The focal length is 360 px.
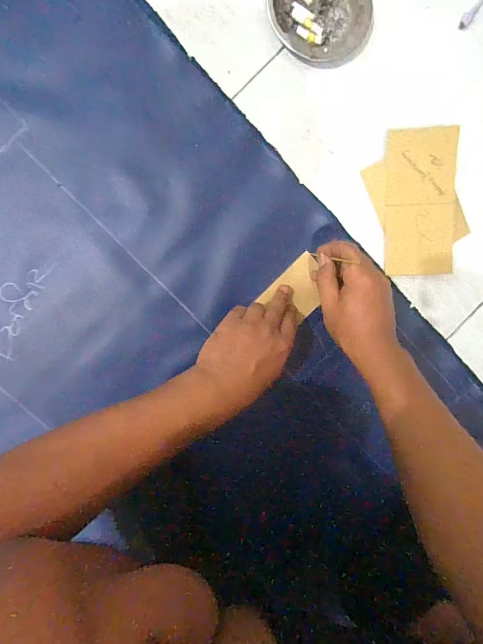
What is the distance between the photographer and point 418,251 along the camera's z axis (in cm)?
43.7

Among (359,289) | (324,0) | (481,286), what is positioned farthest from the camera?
(481,286)

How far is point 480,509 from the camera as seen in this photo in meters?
0.272

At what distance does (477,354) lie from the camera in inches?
18.57

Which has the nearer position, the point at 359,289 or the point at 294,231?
the point at 359,289

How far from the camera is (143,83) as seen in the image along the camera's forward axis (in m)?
0.413

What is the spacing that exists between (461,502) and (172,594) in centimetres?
22.8

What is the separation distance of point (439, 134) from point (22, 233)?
49.0 cm

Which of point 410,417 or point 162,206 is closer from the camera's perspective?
point 410,417

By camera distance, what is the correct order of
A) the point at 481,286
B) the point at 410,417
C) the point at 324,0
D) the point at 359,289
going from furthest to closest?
the point at 481,286 > the point at 324,0 > the point at 359,289 > the point at 410,417

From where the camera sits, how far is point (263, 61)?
16.15 inches

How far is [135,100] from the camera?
415 millimetres

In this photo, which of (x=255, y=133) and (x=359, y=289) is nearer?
(x=359, y=289)

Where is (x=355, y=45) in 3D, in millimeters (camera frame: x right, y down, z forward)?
(130, -315, 400)

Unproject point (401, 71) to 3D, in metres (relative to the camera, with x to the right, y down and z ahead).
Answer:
(0.203, -0.317, 0.441)

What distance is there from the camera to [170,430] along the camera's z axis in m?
0.302

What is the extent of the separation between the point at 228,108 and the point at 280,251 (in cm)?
17.2

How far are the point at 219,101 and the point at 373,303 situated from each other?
0.286m

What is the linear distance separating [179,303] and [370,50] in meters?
0.391

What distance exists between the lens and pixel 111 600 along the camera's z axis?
22.8cm

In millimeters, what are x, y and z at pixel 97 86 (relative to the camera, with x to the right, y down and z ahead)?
(-161, -266, 412)

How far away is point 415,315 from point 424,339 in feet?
0.111

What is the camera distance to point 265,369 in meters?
0.357
